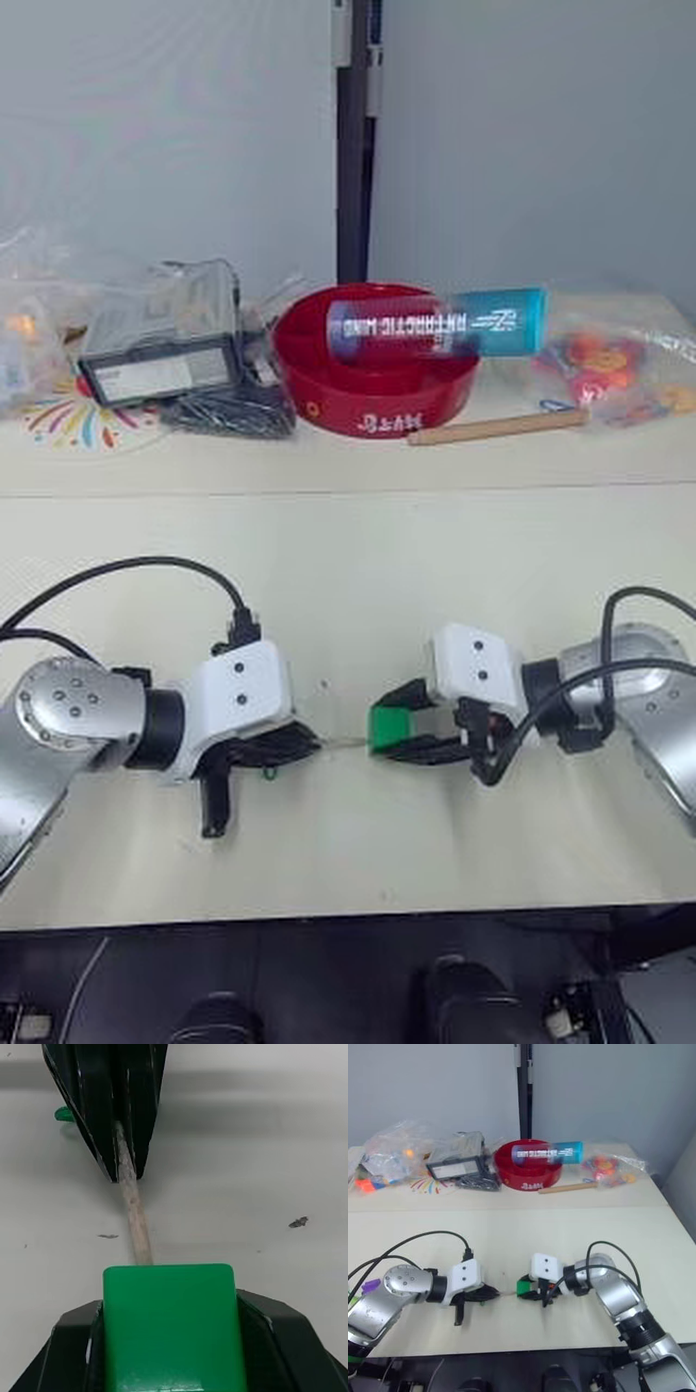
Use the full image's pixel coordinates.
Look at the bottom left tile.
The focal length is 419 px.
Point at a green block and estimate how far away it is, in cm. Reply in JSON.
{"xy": [172, 1330], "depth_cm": 8.2}
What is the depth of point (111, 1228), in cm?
12.1
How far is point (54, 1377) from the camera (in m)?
0.066
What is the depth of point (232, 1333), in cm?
8.2
